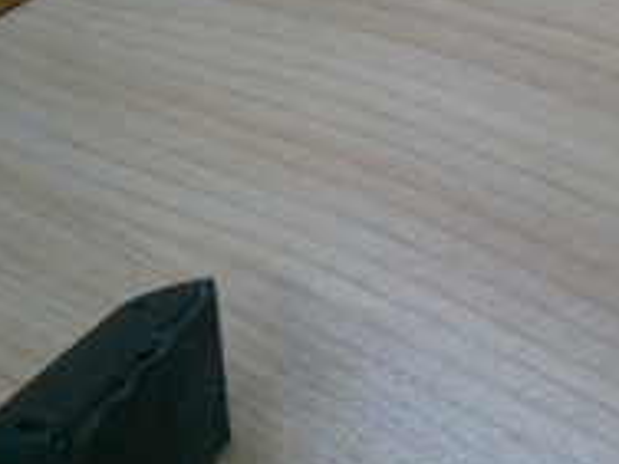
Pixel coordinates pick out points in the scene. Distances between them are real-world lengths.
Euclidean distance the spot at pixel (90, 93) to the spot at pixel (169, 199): 3.3 cm
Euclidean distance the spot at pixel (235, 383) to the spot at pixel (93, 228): 4.1 cm
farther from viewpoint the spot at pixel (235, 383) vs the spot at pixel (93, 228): the spot at pixel (93, 228)
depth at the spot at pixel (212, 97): 14.5 cm
